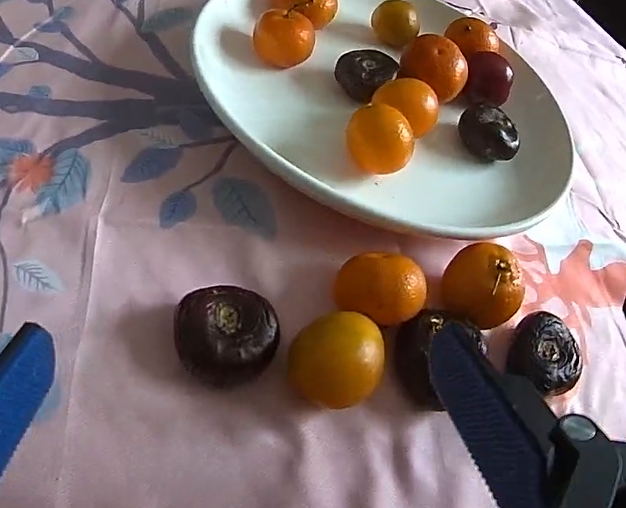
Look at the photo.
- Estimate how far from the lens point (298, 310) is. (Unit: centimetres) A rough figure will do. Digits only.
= 21
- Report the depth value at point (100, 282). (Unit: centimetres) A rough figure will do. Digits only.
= 19
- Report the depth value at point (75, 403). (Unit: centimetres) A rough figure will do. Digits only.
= 16
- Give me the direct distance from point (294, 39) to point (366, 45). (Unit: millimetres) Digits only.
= 81
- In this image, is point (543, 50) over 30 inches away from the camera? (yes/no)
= No.
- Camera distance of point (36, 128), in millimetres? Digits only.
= 226
